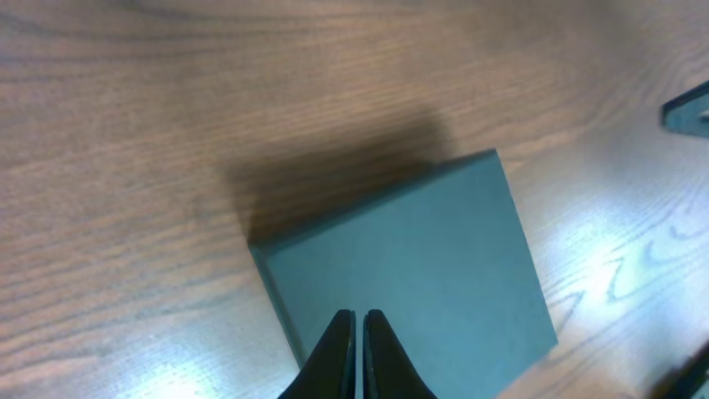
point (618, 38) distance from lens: 0.503 meters
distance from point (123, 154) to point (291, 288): 0.162 meters
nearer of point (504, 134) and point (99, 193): point (99, 193)
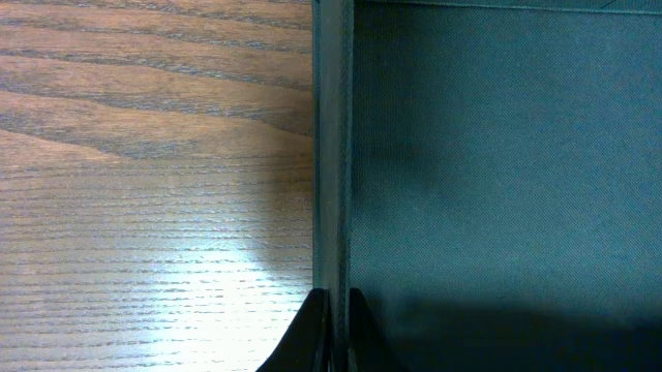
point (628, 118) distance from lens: 0.150 meters
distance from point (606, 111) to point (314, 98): 0.130 meters
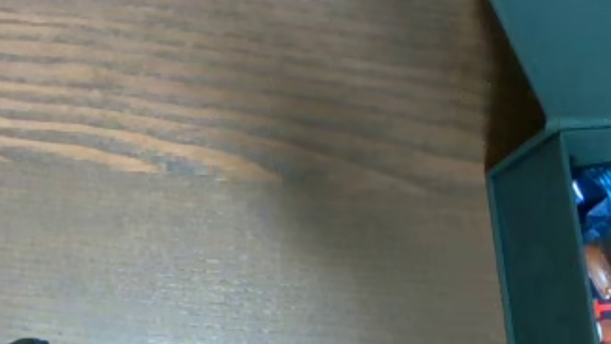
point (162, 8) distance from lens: 0.329 meters
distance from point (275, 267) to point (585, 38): 0.182 meters
